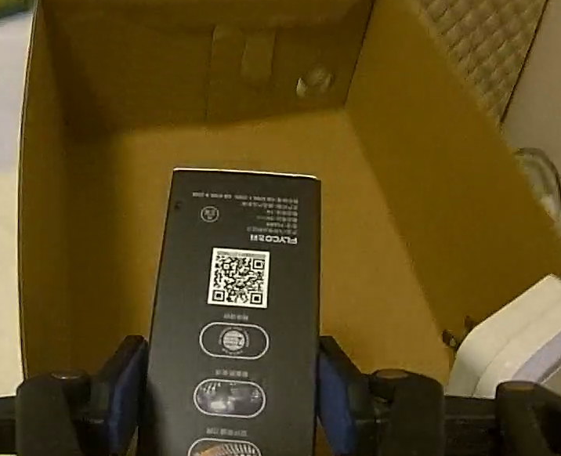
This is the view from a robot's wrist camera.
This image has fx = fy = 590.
Which lies at a shorter distance from the camera: the spot at pixel [457, 59] or the spot at pixel [102, 247]?
the spot at pixel [102, 247]
Okay, how far behind the spot at pixel [284, 425] does the spot at pixel [135, 255] sit?
around 21.0 centimeters
Given the spot at pixel [121, 16] and the spot at pixel [230, 63], return the one farther from the camera.
the spot at pixel [230, 63]
How far off is the spot at pixel [241, 400] from whoever took this picture?
around 13.2 centimeters
Give an estimate of the distance between the spot at pixel [457, 59] and the spot at pixel [135, 255].
around 57.8 centimeters
